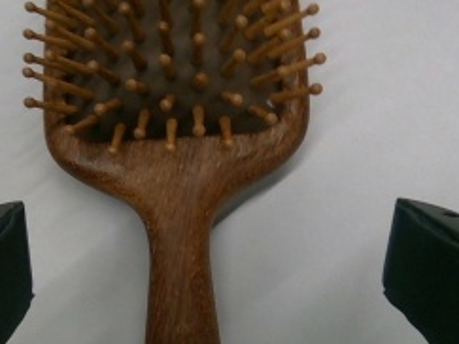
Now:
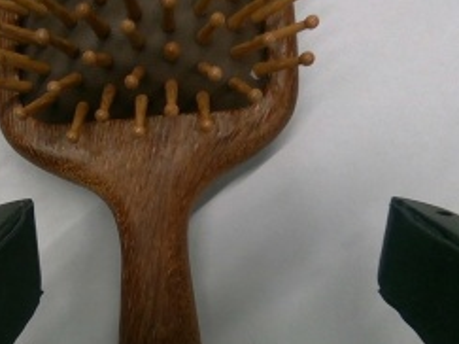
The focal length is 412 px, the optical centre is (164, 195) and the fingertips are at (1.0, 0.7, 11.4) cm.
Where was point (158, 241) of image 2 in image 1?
[183, 246]
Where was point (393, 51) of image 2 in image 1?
[395, 87]
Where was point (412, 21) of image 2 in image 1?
[412, 61]
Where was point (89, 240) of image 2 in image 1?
[121, 249]
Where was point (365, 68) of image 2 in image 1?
[370, 101]
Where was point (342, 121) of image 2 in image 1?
[350, 147]
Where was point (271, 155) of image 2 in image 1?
[285, 175]
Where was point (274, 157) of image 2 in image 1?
[289, 177]
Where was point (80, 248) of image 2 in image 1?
[112, 256]
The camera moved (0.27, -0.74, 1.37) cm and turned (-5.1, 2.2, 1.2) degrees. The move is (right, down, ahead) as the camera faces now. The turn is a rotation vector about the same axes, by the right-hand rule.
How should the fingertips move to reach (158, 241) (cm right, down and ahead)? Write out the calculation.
Same point in image 1: (183, 246)
Lens distortion: small
Corrected for the turn = (183, 246) rotated by (5.1, -2.2, -1.2) degrees = (168, 209)
Shift in y = 209 - 241 = -32 px
Pixels from centre = 209 - 195 = 14 px
Depth = (focal length · move down - pixels from centre · move ahead) / shift = (412 · (-0.74) - 14 · 1.37) / (-32) = (-304.88 - 19.18) / (-32) = -324.06 / (-32) = 10.1 cm
Right of the camera = (x - centre x) · depth / focal length = (158 - 164) · 10.1 / 412 = -0.1 cm
Down from the camera = (y - centre y) · depth / focal length = (241 - 195) · 10.1 / 412 = 1.1 cm
Offset = (right, down, depth) - fingertips = (-0.1, 1.1, 10.1) - (1.0, 0.7, 11.4) = (-1.1, 0.4, -1.3) cm
Between the fingers? yes
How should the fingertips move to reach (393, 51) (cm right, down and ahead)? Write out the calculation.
Same point in image 1: (395, 87)
Lens distortion: small
Corrected for the turn = (395, 87) rotated by (5.1, -2.2, -1.2) degrees = (378, 45)
Shift in x = 378 - 393 = -15 px
Pixels from centre = 378 - 164 = 214 px
Depth = (focal length · move right - pixels from centre · move ahead) / shift = (412 · 0.27 - 214 · 1.37) / (-15) = (111.24 - 293.18) / (-15) = -181.94 / (-15) = 12.1 cm
Right of the camera = (x - centre x) · depth / focal length = (393 - 164) · 12.1 / 412 = 6.7 cm
Down from the camera = (y - centre y) · depth / focal length = (51 - 195) · 12.1 / 412 = -4.2 cm
Offset = (right, down, depth) - fingertips = (6.7, -4.2, 12.1) - (1.0, 0.7, 11.4) = (5.7, -4.9, 0.7) cm
Between the fingers? no
